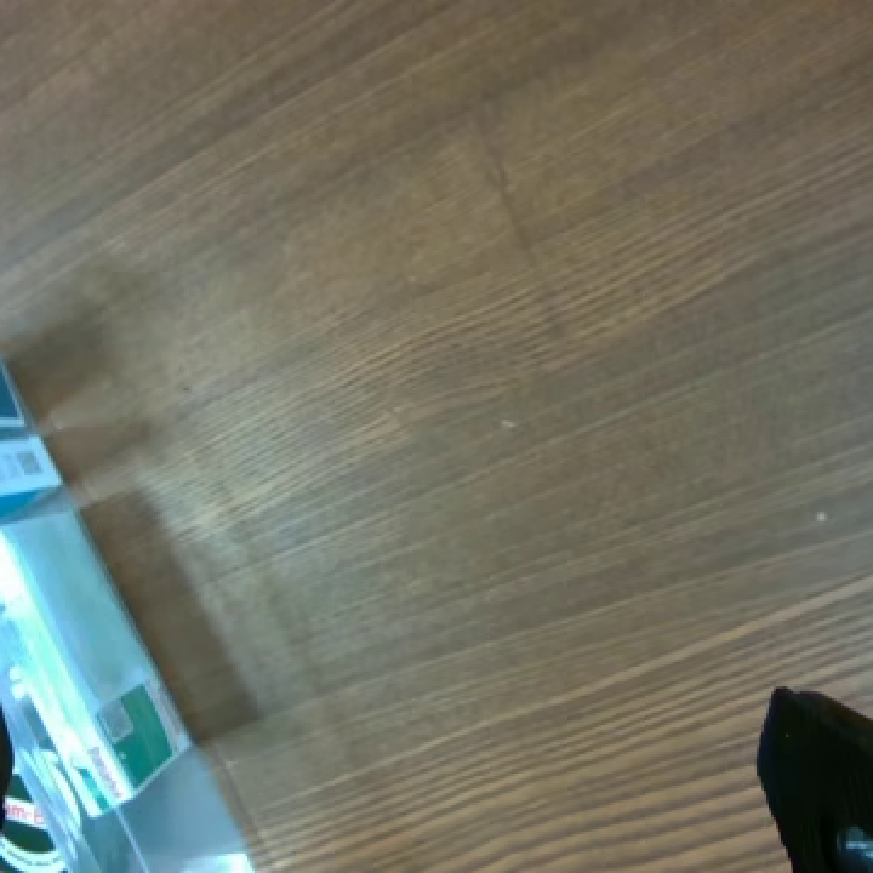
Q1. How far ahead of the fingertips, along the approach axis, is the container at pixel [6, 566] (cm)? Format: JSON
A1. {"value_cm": 18.5}

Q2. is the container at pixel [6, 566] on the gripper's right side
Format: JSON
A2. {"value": false}

